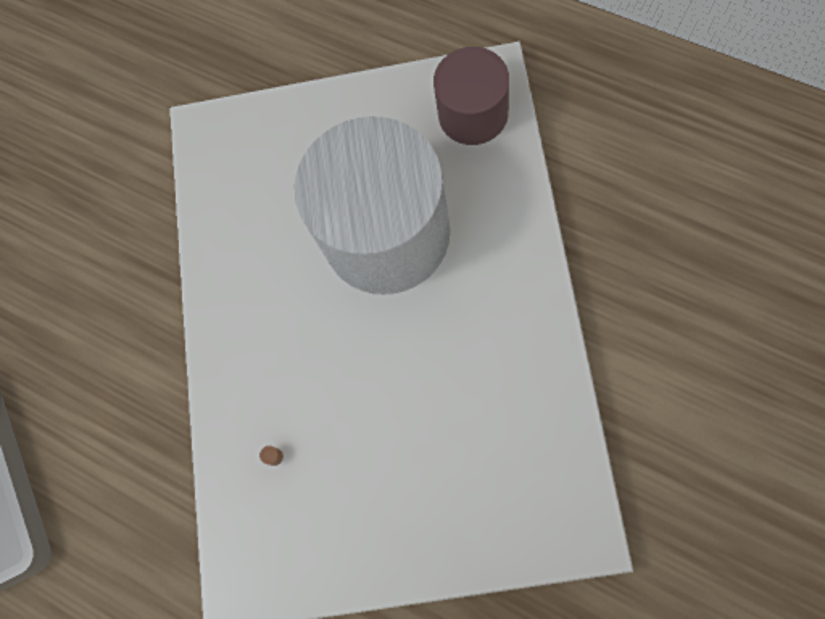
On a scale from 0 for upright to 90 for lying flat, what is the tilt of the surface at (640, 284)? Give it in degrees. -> 90 deg
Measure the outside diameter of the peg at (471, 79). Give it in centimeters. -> 3cm
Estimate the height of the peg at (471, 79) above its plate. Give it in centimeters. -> 2cm
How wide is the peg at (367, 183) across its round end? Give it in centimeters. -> 5cm
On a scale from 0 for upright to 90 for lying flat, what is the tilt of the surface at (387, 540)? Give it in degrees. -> 90 deg
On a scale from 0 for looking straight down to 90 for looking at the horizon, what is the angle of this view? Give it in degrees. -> 17 deg
